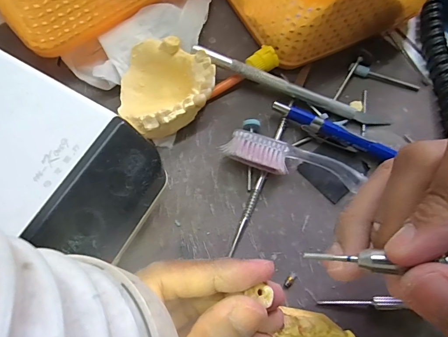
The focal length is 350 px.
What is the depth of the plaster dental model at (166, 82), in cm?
22.7
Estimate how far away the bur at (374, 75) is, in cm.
24.4
